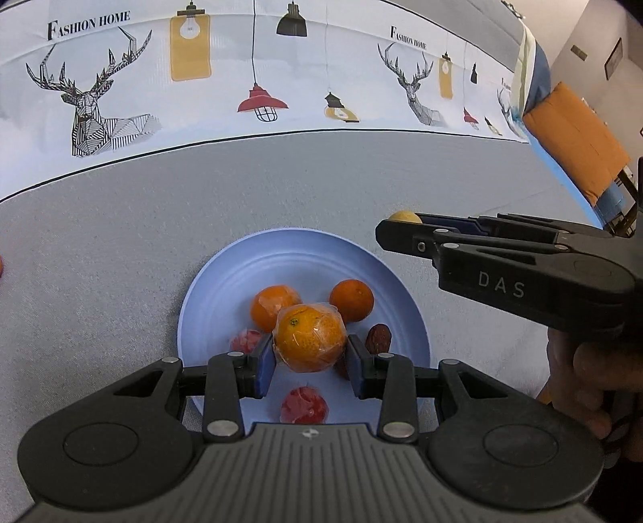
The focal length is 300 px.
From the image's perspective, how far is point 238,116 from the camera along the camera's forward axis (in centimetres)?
37.3

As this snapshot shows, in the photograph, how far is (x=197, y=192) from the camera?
28.8cm

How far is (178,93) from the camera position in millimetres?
335

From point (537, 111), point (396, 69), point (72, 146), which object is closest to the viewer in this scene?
point (72, 146)

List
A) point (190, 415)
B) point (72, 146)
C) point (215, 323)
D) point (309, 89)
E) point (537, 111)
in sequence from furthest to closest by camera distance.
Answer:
point (537, 111), point (309, 89), point (72, 146), point (215, 323), point (190, 415)

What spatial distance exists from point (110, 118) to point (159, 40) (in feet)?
0.443

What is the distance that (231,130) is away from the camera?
14.10 inches

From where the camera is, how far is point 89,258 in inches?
8.39

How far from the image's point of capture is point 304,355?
0.458 feet

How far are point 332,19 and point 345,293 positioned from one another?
488 mm

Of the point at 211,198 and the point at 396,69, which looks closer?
the point at 211,198

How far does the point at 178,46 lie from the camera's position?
1.011ft

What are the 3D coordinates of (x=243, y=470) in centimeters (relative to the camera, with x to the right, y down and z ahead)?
(-1.3, 3.8, 4.7)

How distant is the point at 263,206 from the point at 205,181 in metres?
0.071

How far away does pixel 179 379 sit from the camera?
0.273 ft

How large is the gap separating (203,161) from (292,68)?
24.3 cm

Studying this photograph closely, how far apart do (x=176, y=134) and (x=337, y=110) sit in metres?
0.272

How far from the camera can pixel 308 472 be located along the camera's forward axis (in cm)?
4.7

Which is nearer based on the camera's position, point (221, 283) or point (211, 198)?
point (221, 283)

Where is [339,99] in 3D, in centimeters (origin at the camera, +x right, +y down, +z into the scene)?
(4.6, -30.0, 46.8)

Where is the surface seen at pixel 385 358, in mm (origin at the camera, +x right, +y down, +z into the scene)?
(26, 32, 103)

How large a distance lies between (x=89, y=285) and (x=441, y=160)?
1.817 ft

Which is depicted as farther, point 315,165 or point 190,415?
point 315,165
